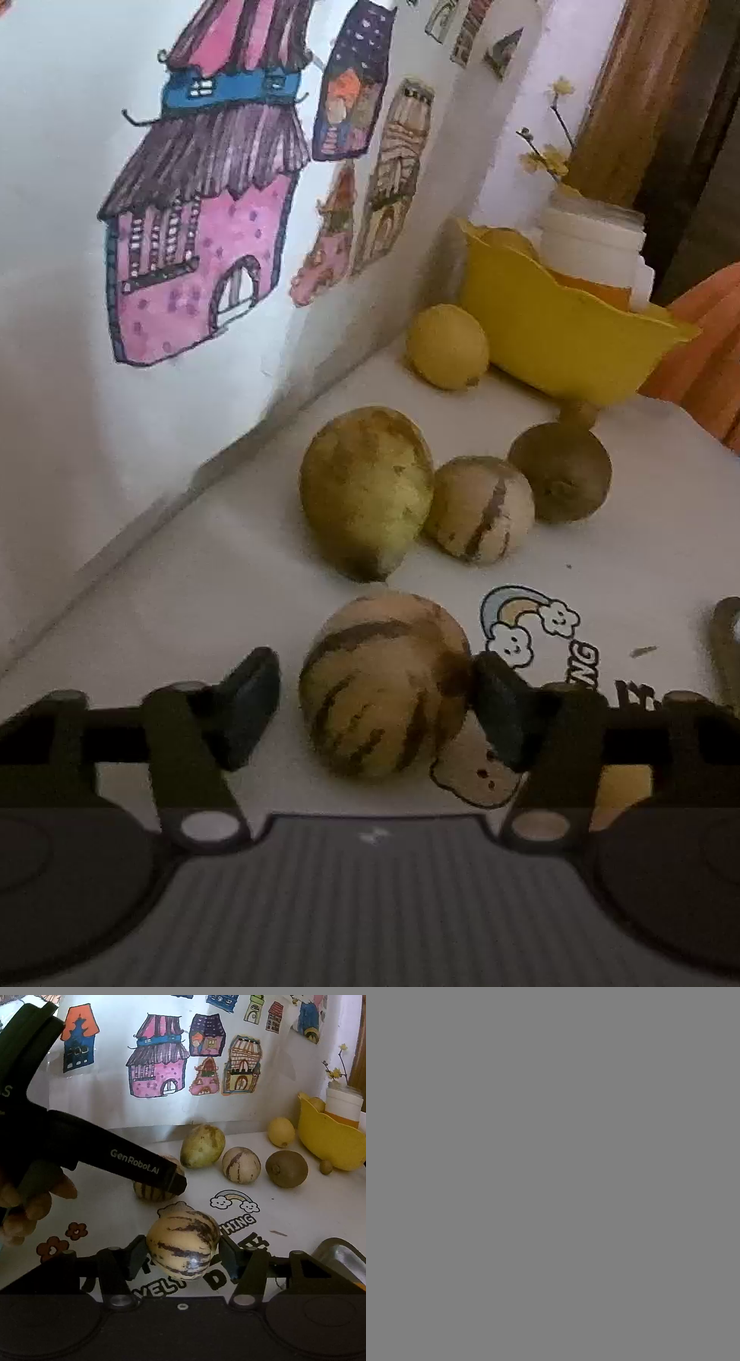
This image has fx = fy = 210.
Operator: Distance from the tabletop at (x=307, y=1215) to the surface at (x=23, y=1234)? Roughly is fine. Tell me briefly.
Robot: About 11 inches apart.
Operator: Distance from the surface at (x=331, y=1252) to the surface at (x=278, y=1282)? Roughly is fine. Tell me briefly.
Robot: About 3 inches apart.
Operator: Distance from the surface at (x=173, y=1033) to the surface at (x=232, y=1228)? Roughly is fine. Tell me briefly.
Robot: About 9 inches apart.
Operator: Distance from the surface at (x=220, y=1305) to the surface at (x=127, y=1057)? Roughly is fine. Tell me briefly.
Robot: About 10 inches apart.
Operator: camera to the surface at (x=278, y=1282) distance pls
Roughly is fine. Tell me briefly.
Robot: About 6 inches from the camera.
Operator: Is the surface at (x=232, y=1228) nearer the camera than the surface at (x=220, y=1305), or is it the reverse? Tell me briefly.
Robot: The surface at (x=220, y=1305) is nearer.
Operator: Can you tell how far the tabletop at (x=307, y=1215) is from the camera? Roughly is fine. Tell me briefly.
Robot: The depth is 9 inches.
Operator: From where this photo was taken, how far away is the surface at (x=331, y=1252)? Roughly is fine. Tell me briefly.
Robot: The surface at (x=331, y=1252) sits about 7 inches away.
